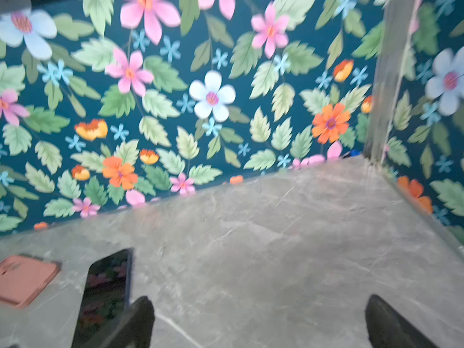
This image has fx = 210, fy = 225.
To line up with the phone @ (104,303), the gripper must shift left.
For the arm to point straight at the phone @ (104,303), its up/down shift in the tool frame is 0.220 metres down.
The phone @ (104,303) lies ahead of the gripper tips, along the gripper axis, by 0.163 metres.
